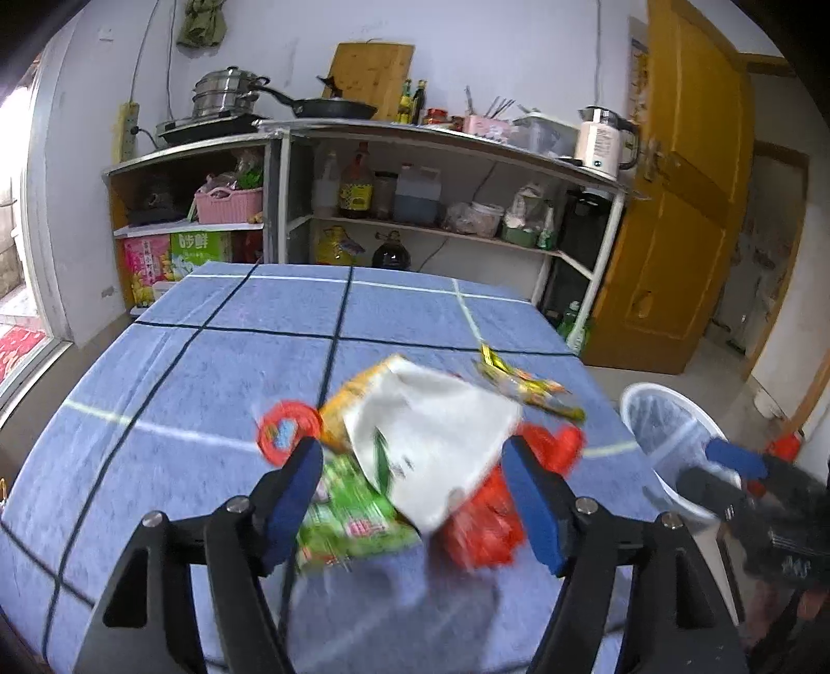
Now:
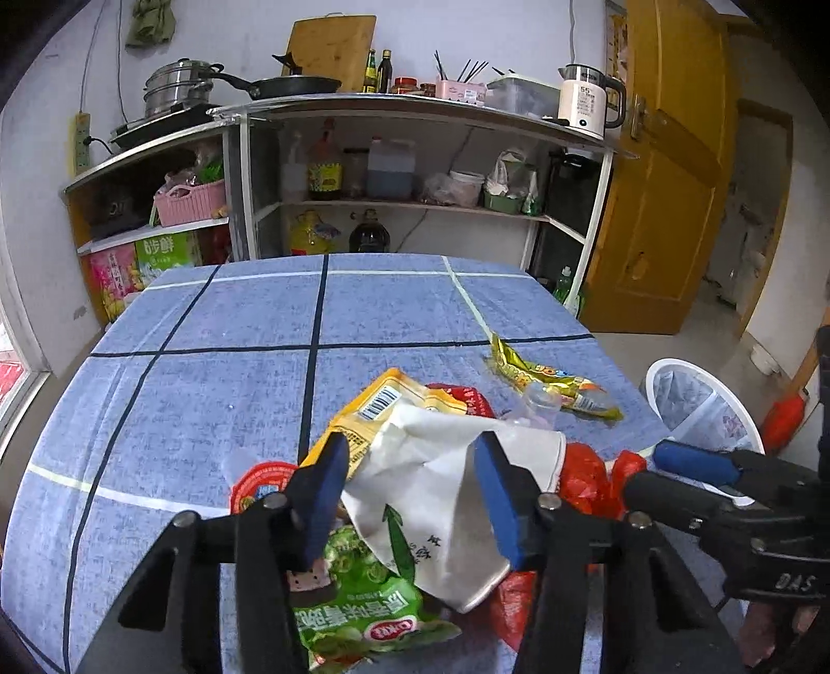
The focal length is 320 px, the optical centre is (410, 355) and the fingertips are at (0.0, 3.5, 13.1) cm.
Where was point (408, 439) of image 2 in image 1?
[399, 384]
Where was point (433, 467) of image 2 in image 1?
[416, 408]
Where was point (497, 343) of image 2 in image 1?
[485, 349]
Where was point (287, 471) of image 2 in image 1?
[307, 411]
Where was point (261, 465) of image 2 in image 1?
[287, 403]
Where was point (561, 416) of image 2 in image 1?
[534, 412]
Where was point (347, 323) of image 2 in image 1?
[364, 323]
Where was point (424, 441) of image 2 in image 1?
[411, 388]
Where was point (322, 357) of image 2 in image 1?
[341, 346]
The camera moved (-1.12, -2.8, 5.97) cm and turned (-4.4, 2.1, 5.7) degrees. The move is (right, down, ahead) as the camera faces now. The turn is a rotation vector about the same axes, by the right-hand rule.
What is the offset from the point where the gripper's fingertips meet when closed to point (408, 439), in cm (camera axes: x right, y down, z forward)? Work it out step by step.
Same point in image 1: (399, 384)
Lens distortion: small
Without the rotation = (399, 384) rotated by (4.4, -2.1, -5.7) degrees = (389, 361)
Disparity in y = 361 - 439 = -78 px
Pixels from centre = 361 - 355 = 6 px
Depth = (focal length · move down - pixels from centre · move ahead) / disparity = (320 · (-2.8) - 6 · 5.97) / (-78) = (-896 - 35.82) / (-78) = -931.82 / (-78) = 11.9 cm
Right of the camera = (x - centre x) · depth / focal length = (408 - 410) · 11.9 / 320 = -0.1 cm
Down from the camera = (y - centre y) · depth / focal length = (439 - 355) · 11.9 / 320 = 3.1 cm
Offset = (right, down, depth) - fingertips = (-0.1, 3.1, 11.9) - (0.0, 3.5, 13.1) = (-0.1, -0.4, -1.2) cm
Between the fingers? yes
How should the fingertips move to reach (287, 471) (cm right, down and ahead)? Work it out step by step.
Same point in image 1: (307, 411)
Lens distortion: too large to triangulate
Depth ≈ 13.8 cm
Right of the camera ≈ -5.9 cm
Down from the camera ≈ 5.5 cm
Offset = (right, down, depth) - fingertips = (-5.9, 5.5, 13.8) - (0.0, 3.5, 13.1) = (-5.9, 2.0, 0.7) cm
Between the fingers? no
